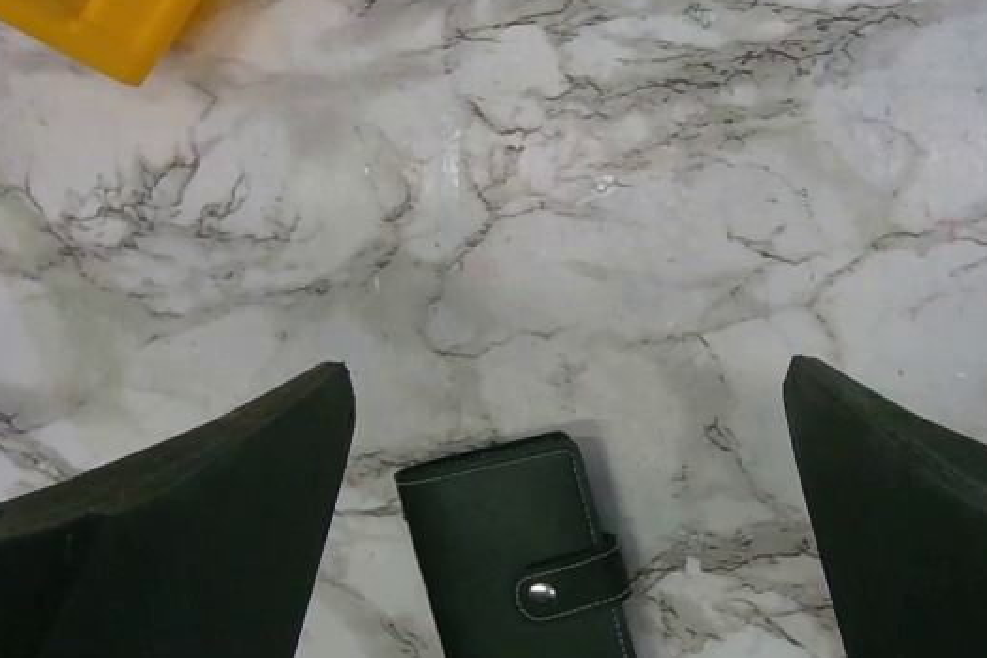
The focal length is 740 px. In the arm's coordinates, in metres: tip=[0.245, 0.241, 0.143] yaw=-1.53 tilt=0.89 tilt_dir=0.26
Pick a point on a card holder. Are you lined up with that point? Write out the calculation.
Card holder: pixel (526, 579)
Going straight down, the gripper lands at: (669, 330)
Gap right in the picture ≈ -0.050 m
Gap up in the picture ≈ -0.090 m
Picture right, in the arm's axes = (cos(yaw), sin(yaw)) = (cos(-1.53), sin(-1.53)) = (0.041, -0.999)
Picture up, in the arm's axes = (-sin(yaw), cos(yaw)) = (0.999, 0.041)
Move = gap right × picture right + gap up × picture up = -0.050 × (0.041, -0.999) + (-0.090) × (0.999, 0.041) = (-0.092, 0.046) m
New position = tip + move = (0.245, 0.241) + (-0.092, 0.046) = (0.153, 0.287) m
Length of the move = √((-0.092)² + 0.046²) = 0.103 m
Lined up (within 0.02 m)? 0.103 ≥ 0.02, so no
